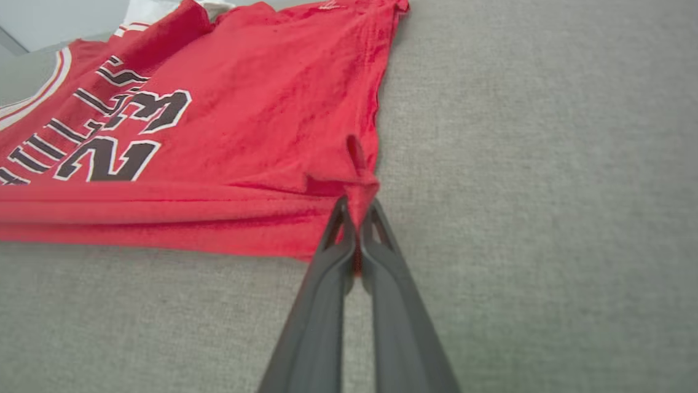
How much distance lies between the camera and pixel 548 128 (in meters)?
0.16

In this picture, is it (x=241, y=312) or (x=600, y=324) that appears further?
(x=241, y=312)

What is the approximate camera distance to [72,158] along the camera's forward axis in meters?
0.22

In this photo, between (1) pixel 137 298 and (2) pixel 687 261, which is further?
(1) pixel 137 298

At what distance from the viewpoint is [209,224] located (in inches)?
6.42

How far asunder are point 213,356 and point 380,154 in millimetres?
132

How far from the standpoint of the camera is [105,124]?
0.24m

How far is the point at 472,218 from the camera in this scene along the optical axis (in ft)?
0.48

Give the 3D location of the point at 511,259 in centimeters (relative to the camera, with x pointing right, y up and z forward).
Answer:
(7.3, -2.8, 13.4)

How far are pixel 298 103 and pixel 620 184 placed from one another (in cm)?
18.7

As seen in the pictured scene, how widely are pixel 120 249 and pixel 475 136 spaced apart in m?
0.22

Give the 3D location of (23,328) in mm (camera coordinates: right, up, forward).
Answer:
(-191, -77, 168)

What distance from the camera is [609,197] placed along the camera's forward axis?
0.455 ft

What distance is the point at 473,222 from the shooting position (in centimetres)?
14.4

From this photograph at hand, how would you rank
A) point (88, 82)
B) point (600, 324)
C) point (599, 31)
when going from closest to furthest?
point (600, 324) < point (599, 31) < point (88, 82)

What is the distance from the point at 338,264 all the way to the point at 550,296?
103 millimetres

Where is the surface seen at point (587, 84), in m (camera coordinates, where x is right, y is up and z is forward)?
(0.146, 0.069, 0.175)

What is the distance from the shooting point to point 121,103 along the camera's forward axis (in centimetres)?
25.2

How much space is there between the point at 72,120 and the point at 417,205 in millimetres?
292

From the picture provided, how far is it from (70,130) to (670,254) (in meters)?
0.40

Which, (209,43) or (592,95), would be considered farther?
(209,43)

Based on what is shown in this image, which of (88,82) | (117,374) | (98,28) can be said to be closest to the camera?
(117,374)

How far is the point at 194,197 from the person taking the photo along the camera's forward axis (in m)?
0.17
